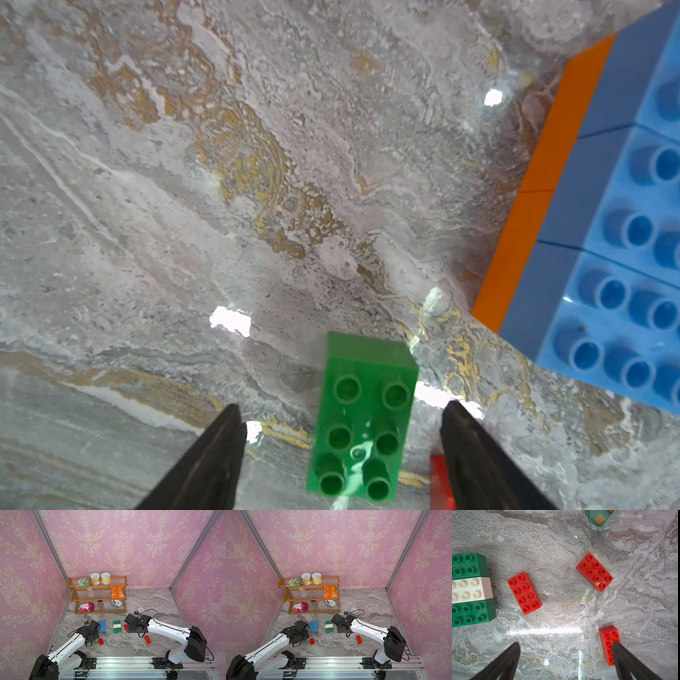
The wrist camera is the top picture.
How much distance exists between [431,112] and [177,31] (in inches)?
3.61

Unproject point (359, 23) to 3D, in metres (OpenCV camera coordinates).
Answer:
(0.007, -0.075, 0.103)

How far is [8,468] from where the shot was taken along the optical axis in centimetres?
12.2

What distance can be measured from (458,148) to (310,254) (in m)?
0.066

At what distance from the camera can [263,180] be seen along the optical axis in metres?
0.109

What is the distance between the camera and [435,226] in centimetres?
11.4

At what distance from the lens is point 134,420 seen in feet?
0.398

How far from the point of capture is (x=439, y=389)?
125mm

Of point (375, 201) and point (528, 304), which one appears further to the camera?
point (375, 201)

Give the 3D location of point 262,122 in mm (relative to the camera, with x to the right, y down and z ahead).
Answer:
(-27, -44, 106)

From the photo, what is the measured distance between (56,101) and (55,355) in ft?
0.282

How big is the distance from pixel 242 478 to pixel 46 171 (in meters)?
0.130

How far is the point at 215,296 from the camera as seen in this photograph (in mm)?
115

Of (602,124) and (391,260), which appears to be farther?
(391,260)

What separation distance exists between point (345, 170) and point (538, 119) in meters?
0.074

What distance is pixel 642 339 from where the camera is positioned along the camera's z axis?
8.2 cm

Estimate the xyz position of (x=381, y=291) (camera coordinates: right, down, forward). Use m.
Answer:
(0.016, 0.013, 0.118)

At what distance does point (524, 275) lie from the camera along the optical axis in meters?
0.097

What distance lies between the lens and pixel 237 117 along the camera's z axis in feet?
0.347

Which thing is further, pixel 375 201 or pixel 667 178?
pixel 375 201

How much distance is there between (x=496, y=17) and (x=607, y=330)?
0.336 feet
